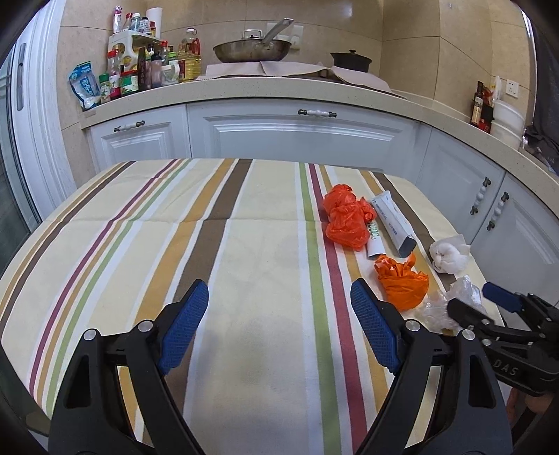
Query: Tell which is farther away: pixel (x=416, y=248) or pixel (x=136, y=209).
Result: pixel (x=136, y=209)
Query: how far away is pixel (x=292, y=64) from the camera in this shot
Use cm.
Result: 56.2
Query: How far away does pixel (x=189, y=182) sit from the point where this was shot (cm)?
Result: 34.4
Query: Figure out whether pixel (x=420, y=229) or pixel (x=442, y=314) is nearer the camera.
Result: pixel (x=442, y=314)
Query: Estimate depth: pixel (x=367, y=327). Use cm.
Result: 8.4
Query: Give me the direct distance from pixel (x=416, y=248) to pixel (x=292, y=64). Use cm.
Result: 65.8
